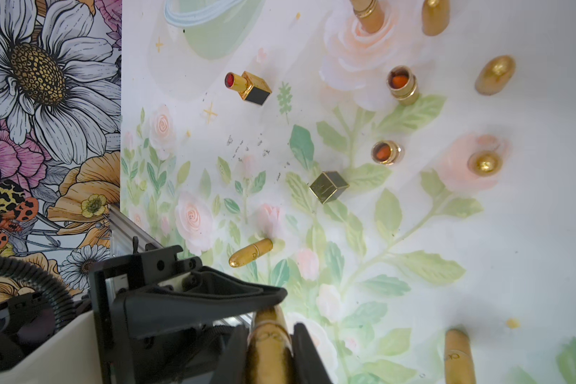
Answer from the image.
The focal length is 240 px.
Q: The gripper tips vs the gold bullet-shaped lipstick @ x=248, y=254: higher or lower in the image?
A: Lower.
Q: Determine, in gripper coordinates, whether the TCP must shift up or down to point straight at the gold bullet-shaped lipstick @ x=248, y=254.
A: Down.
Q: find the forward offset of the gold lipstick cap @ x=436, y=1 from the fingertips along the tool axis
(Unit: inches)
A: About 6.0 inches.
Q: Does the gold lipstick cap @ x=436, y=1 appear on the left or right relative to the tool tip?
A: Right.
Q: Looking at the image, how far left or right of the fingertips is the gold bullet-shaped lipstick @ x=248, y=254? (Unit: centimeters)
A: 2.8 centimeters to the left.
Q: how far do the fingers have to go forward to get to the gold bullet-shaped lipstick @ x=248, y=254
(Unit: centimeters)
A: About 17.3 centimeters.
